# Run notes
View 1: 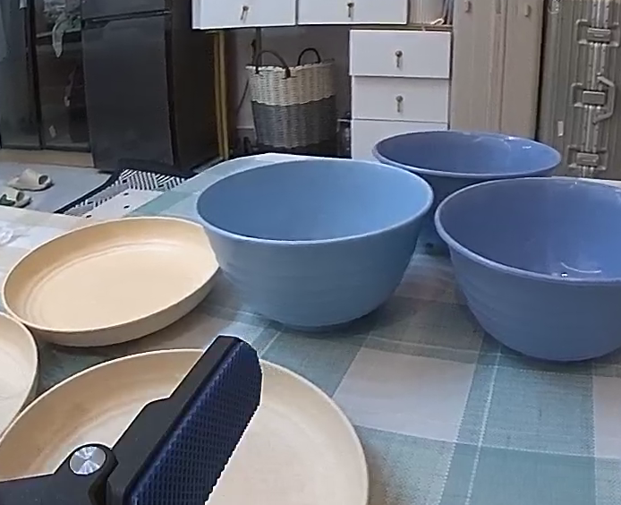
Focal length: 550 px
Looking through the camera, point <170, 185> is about 2.32 metres away.
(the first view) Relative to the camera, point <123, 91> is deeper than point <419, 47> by 0.52 metres.
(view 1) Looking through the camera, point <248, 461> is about 0.29 metres away.
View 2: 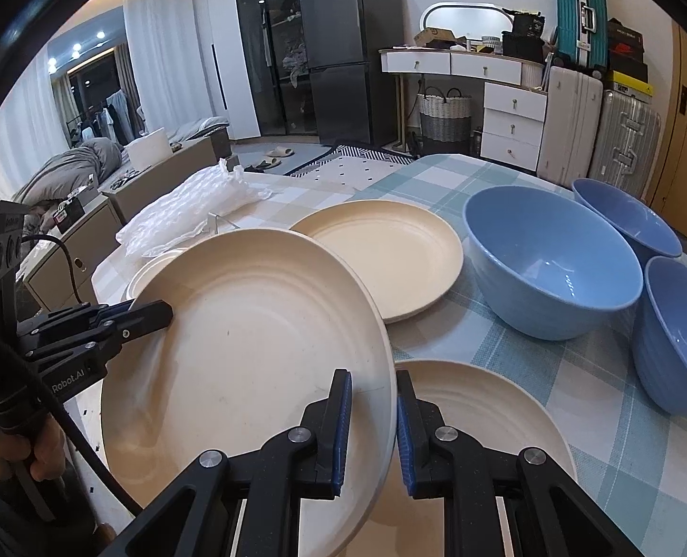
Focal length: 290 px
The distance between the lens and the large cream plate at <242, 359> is 0.16 metres.
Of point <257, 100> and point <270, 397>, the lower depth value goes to point <270, 397>.
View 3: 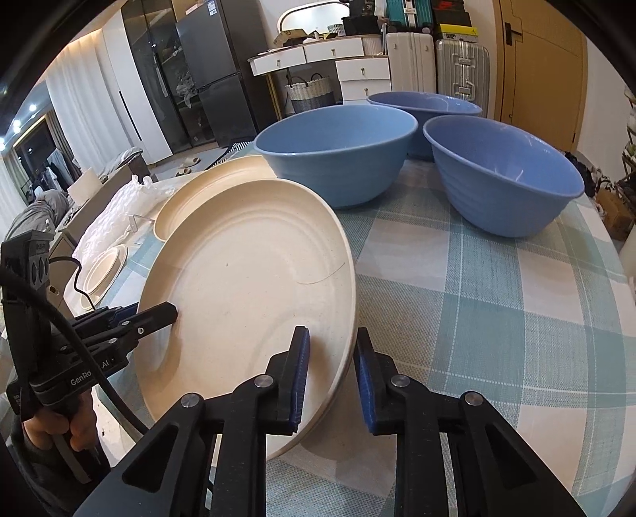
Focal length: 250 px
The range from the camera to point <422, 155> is 0.32 metres.
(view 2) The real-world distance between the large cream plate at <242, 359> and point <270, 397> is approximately 0.03 metres.
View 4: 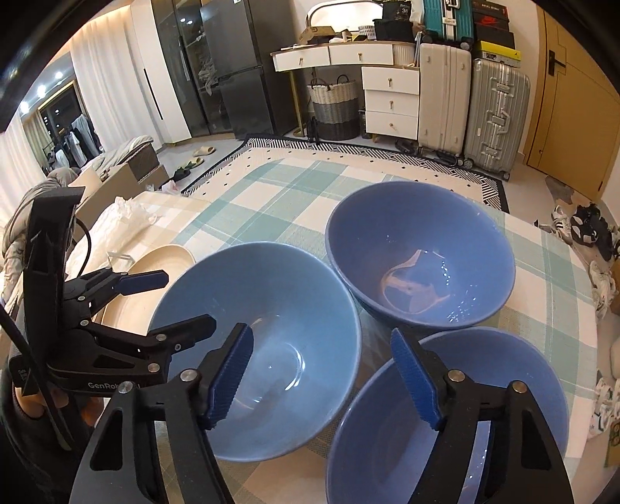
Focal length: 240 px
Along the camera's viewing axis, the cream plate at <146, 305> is 0.30 metres out.
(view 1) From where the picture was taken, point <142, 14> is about 2.16 metres away.
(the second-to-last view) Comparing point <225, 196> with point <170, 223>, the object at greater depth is point <170, 223>.
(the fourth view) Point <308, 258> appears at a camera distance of 0.20 metres.
